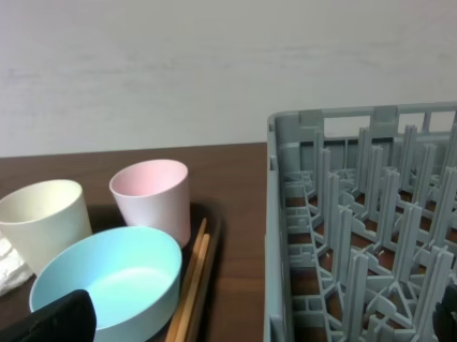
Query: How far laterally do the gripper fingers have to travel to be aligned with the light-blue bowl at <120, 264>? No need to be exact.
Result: left: 14cm
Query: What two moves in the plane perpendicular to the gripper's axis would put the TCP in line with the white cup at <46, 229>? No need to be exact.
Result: left: 19cm, then down: 8cm
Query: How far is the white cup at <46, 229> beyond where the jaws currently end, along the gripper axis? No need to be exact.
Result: approx. 19cm
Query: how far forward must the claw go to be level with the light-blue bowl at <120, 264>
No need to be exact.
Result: approx. 20cm
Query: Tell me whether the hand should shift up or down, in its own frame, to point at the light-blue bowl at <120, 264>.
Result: down
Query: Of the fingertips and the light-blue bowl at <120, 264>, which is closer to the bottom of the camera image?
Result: the fingertips
